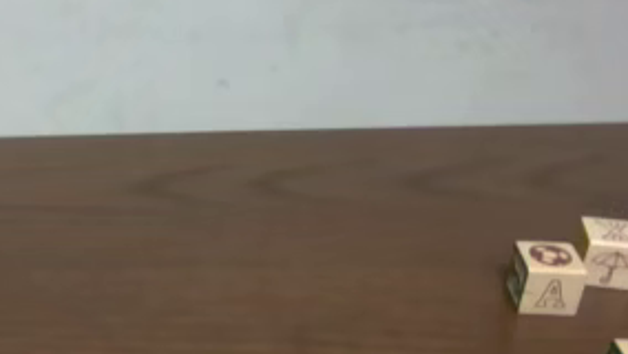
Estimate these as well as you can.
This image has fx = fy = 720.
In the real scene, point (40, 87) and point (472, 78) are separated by 351 millimetres, point to point.
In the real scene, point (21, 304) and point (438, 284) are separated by 242 millimetres, point to point.
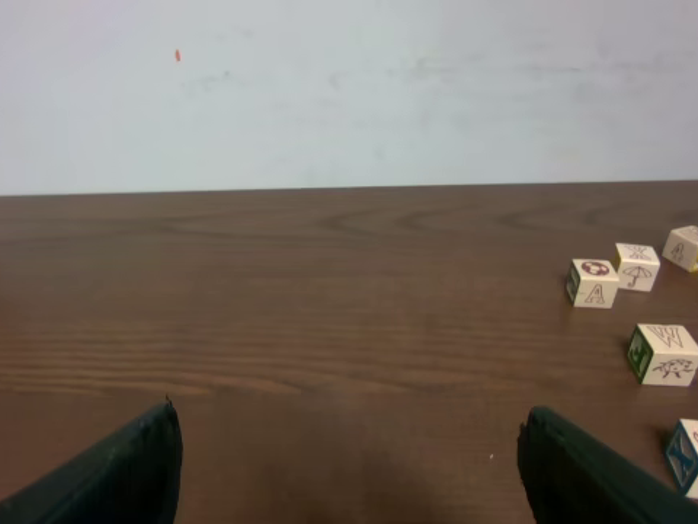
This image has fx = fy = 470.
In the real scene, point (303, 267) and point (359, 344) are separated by 122 millimetres, point to point.
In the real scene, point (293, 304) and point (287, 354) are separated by 62 millimetres, point to point.
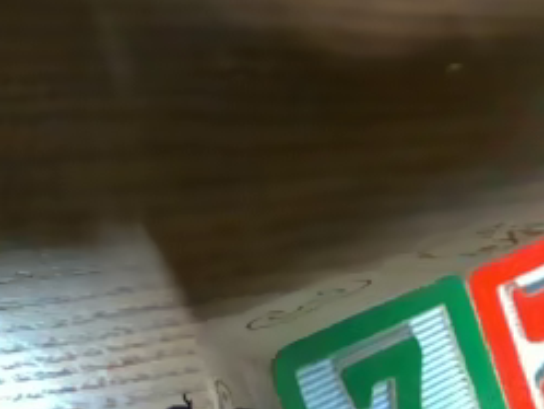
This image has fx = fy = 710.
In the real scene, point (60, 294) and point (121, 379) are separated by 21 millimetres, point to point.
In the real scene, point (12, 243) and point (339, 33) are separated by 69 millimetres, point to point.
